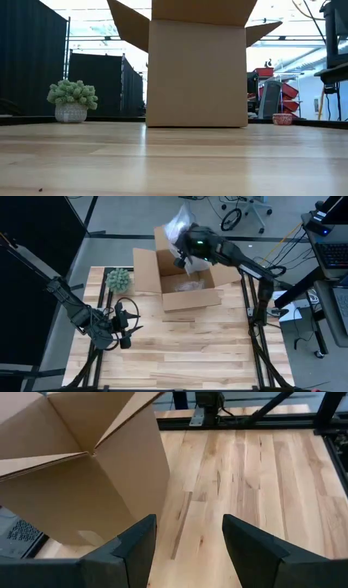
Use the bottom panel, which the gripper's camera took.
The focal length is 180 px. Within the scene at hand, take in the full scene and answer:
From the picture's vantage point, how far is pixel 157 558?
0.401 m

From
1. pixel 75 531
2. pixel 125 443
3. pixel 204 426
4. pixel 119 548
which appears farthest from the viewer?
pixel 204 426

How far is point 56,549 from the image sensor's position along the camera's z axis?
0.459 m

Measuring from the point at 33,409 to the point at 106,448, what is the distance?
0.836 feet

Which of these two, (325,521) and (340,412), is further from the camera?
(340,412)

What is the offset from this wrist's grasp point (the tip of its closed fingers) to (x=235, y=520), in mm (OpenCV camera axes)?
(22, -4, -15)

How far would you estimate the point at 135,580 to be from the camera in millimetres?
67

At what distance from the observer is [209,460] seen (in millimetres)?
590

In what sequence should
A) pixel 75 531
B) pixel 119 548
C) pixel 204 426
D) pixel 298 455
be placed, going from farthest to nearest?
pixel 204 426 > pixel 298 455 > pixel 75 531 > pixel 119 548

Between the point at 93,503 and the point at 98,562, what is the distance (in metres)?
0.270

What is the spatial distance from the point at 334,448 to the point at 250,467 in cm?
26.4

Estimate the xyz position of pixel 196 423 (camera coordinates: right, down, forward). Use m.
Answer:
(0.086, -0.278, 0.715)

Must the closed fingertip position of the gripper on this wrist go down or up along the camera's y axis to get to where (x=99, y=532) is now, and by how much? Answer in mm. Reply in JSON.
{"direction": "down", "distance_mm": 67}

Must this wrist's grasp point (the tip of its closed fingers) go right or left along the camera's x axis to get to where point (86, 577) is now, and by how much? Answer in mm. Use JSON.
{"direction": "left", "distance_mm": 28}

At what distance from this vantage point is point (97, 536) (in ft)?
1.263

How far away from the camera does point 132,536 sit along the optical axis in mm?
74

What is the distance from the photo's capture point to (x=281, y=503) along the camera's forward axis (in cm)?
44.1

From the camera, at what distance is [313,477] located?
18.80 inches

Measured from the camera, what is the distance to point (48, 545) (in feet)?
1.541

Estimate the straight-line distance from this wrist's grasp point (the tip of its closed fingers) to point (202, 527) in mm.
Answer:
337

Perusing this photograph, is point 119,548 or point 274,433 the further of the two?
point 274,433

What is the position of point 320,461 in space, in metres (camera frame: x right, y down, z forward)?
(0.425, -0.087, 0.510)

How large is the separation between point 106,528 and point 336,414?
803 mm

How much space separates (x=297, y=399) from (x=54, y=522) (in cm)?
99.4

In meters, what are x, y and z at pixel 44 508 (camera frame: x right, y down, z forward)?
(-0.236, 0.030, 0.314)

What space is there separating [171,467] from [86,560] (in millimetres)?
570
